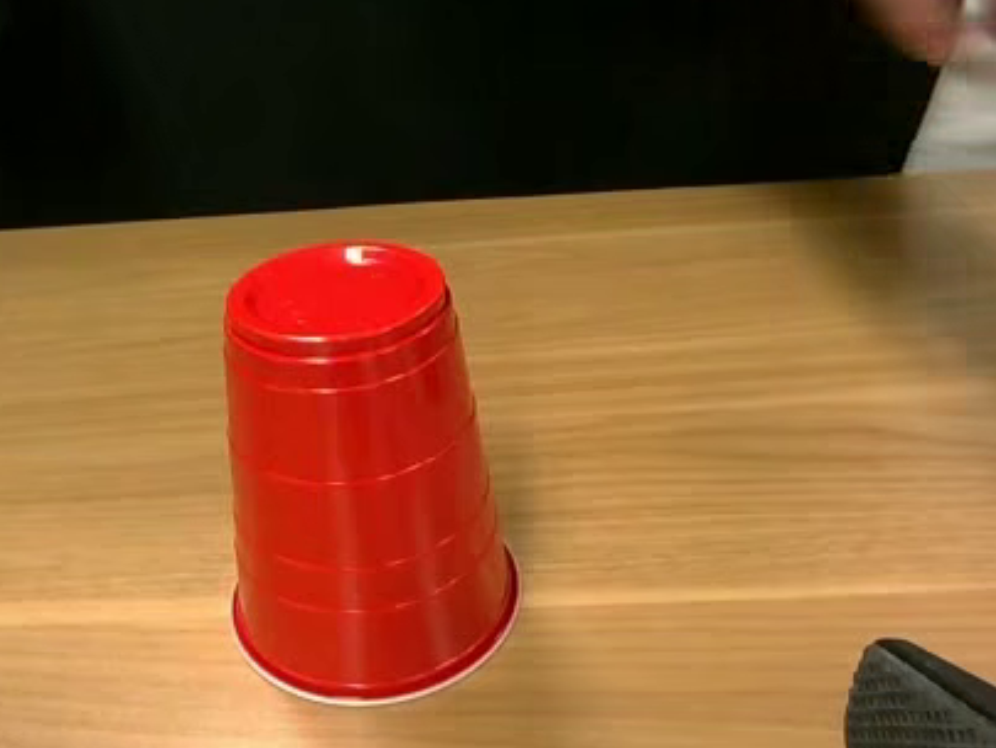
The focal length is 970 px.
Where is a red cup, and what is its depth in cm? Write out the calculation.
Location: (379, 579)
Endpoints: (363, 246), (379, 700)
Apparent span = √((379 − 363)² + (700 − 246)²) = 454 px
Real span ≈ 13.4 cm
Distance from the camera = focal length × real span ÷ apparent span = 970 × 13.4 ÷ 454 = 28.6 cm
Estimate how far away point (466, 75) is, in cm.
67.7
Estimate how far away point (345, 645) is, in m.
0.278
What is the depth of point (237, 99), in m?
0.707
